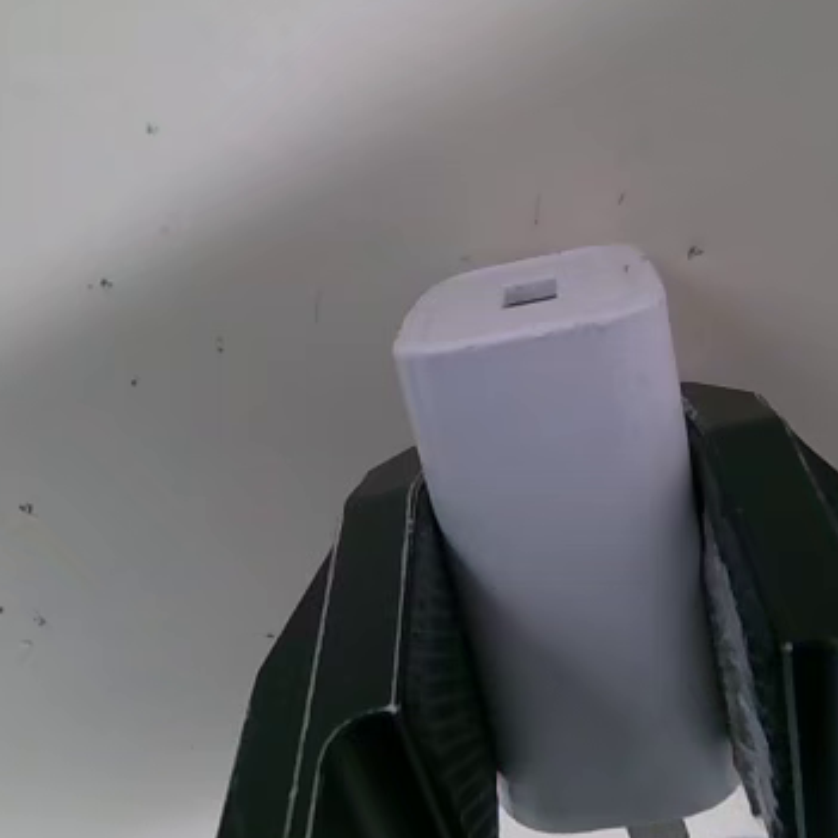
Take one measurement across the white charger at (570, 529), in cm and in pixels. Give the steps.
Physical span ≈ 5.3 cm
Endpoints: (516, 260), (630, 829)
Span in pixels = √((630 - 516)² + (829 - 260)²) = 580 px
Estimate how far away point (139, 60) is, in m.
0.097
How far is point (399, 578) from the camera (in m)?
0.071
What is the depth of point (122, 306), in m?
0.108
